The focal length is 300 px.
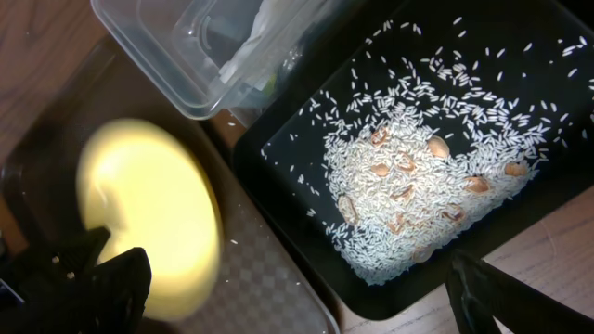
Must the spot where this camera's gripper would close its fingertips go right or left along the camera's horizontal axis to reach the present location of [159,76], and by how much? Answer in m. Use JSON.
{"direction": "left", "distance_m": 0.088}

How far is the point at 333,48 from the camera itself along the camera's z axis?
24.3 cm

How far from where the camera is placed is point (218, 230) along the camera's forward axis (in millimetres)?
305

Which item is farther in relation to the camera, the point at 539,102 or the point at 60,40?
the point at 60,40

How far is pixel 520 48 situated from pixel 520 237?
14.1 centimetres

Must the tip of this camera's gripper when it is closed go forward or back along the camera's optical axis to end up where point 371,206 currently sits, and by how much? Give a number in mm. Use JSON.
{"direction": "forward", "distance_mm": 165}

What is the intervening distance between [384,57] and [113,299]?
0.241 meters

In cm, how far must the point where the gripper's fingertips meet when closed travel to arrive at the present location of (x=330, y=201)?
17.9

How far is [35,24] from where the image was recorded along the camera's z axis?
36.3cm

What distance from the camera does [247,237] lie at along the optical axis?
0.300 meters

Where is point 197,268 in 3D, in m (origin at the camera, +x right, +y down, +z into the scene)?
(-0.103, 0.109, 0.319)

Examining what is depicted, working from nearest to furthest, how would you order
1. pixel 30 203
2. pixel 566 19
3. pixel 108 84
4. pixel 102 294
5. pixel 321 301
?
pixel 102 294 < pixel 566 19 < pixel 321 301 < pixel 108 84 < pixel 30 203

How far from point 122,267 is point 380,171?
0.209 m

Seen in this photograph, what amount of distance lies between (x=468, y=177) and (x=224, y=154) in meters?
0.217

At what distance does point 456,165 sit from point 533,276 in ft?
0.337

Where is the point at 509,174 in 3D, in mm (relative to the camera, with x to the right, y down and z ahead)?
(162, 7, 225)

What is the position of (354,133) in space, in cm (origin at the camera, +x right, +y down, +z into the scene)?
(5.1, -2.8, 25.9)

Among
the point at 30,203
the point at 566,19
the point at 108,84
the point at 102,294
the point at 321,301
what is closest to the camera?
the point at 102,294

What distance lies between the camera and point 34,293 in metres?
0.252

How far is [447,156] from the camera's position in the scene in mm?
237

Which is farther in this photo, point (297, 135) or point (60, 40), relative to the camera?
point (60, 40)

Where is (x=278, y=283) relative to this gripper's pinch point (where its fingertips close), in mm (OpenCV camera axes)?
(-15, 80, 199)

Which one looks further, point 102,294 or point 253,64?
point 253,64

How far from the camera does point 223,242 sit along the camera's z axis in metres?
0.309

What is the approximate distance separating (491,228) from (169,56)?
27.7cm

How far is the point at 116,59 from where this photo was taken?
330mm

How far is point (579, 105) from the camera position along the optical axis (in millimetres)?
209
